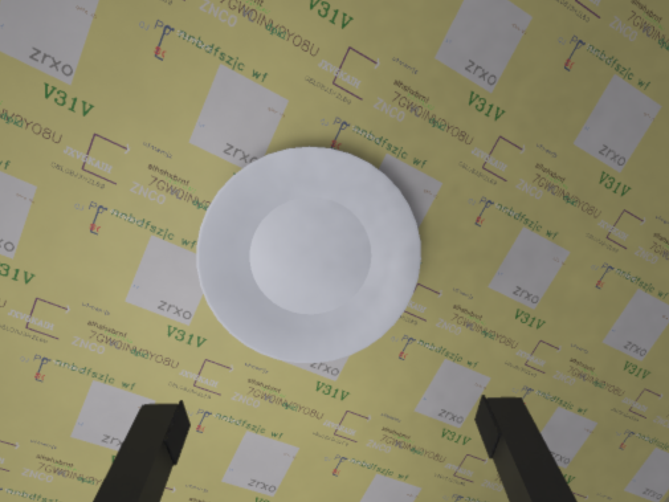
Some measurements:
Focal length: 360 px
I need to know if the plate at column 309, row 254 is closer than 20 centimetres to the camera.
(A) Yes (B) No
B

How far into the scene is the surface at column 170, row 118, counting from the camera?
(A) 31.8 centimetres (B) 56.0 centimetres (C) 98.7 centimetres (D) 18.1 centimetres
A

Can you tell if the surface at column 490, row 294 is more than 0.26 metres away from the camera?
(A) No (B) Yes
B

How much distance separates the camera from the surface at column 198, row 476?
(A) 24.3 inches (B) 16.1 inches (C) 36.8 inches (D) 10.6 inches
B

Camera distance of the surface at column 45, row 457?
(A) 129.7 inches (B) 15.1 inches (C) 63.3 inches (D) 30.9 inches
B

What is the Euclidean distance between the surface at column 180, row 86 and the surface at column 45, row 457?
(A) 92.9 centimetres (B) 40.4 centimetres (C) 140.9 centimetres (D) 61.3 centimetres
B

